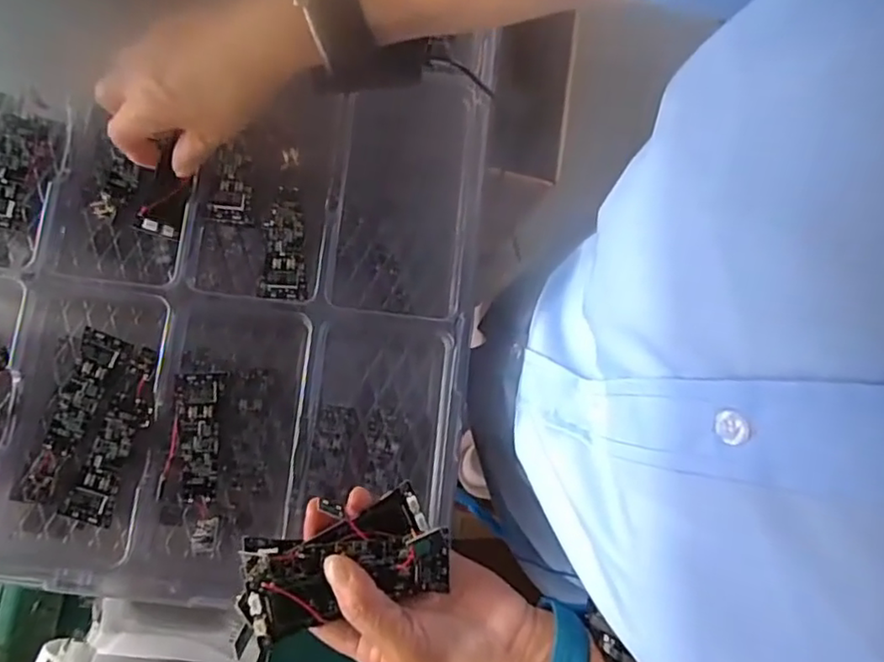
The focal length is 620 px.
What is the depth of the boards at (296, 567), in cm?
33.9
